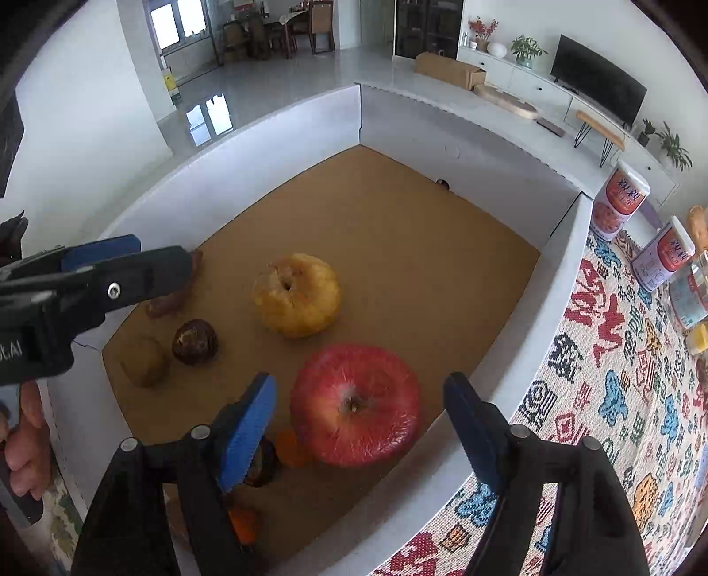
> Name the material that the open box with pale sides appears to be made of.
Cardboard
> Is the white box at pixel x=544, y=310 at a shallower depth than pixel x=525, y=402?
yes
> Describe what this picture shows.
An open gripper is above a white-walled cardboard box holding a red apple, a yellowish wrinkled fruit and several smaller items, on a patterned cloth in a home with a TV and dining furniture in the background.
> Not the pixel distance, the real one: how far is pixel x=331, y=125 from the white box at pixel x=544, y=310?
That's roughly 0.297 m.
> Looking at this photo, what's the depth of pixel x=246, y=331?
The depth is 0.216 m.
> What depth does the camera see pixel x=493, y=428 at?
Roughly 0.072 m.
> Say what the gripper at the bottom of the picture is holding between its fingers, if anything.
Nothing; it's open
